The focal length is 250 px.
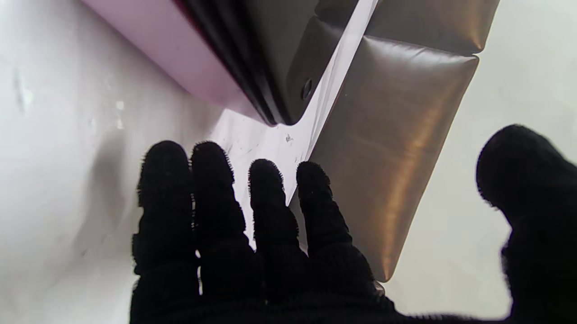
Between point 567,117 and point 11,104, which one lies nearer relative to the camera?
point 11,104

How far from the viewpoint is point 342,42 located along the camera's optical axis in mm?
386

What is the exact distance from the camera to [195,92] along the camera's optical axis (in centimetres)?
13.6

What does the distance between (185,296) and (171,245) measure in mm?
15

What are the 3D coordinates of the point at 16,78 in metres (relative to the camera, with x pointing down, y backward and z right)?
(-0.030, -0.087, -0.098)

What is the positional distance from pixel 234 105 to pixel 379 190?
1.067 feet

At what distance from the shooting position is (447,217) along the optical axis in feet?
1.174

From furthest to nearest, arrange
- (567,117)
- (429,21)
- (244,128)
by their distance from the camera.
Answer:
(429,21) > (567,117) > (244,128)

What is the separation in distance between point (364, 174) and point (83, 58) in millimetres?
375

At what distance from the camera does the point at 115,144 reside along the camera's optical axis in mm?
127

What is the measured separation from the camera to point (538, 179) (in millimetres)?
56

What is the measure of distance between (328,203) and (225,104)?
0.242 feet

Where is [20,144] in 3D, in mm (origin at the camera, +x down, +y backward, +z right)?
(-7, -94, -104)

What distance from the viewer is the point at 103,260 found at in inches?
5.65

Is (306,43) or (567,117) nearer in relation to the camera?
(306,43)

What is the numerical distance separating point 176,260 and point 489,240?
414 mm

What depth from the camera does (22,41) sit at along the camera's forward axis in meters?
0.085

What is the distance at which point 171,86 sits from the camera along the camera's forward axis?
144 mm

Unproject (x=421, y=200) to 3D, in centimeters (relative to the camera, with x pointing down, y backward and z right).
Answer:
(5.7, -37.5, 20.5)

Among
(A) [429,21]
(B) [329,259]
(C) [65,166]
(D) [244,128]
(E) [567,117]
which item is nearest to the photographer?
(B) [329,259]

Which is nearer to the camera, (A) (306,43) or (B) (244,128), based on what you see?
(A) (306,43)

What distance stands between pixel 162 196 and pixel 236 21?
0.058m

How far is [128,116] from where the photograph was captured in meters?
0.128
